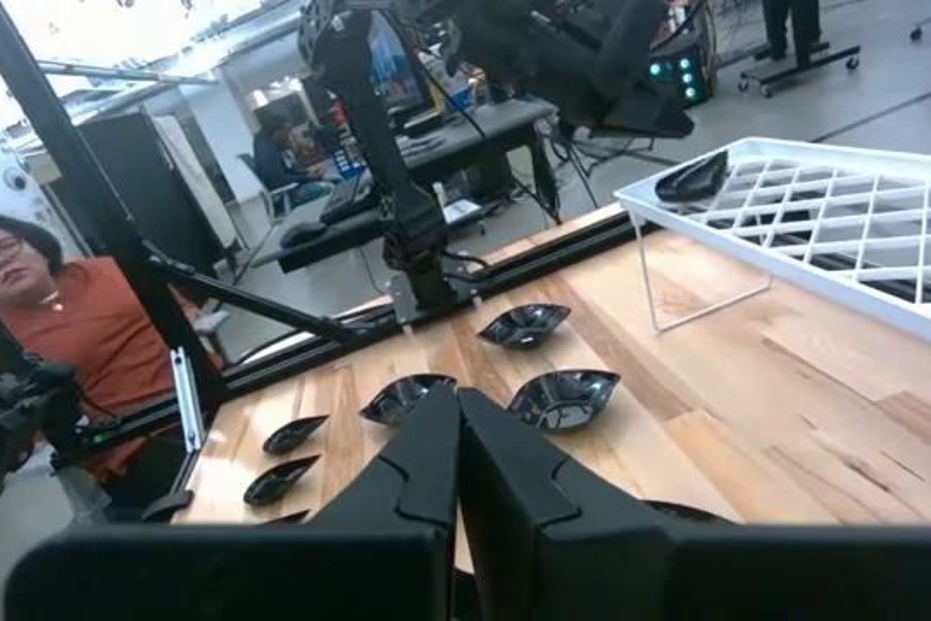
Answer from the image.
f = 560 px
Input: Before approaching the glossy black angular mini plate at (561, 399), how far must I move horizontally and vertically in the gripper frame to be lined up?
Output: Right 13.5 cm, then down 20.1 cm.
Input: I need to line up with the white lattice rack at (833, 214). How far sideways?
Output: Right 26.9 cm.
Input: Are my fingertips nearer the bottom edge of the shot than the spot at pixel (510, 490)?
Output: No.
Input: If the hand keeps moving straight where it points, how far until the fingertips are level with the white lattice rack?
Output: 26.4 cm.
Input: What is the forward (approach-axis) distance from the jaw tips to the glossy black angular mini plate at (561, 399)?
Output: 36.1 cm.
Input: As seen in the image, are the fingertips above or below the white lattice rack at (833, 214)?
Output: Below.
